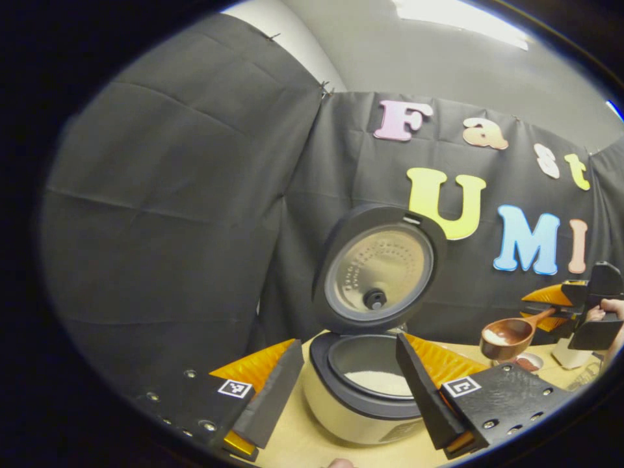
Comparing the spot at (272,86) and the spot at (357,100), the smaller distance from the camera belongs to the spot at (272,86).
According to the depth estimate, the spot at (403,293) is 38.4cm from the camera.
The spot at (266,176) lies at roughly 83.7cm from the camera.
